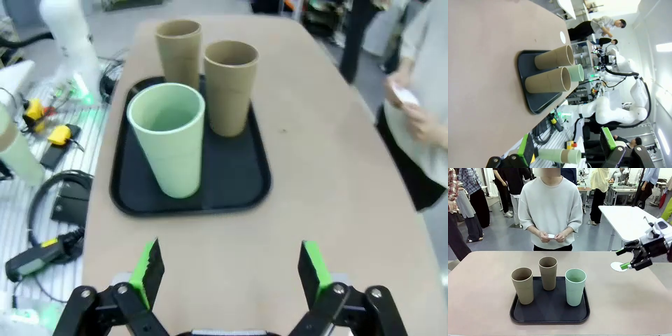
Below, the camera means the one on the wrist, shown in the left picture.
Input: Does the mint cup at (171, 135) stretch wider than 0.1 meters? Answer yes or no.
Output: no
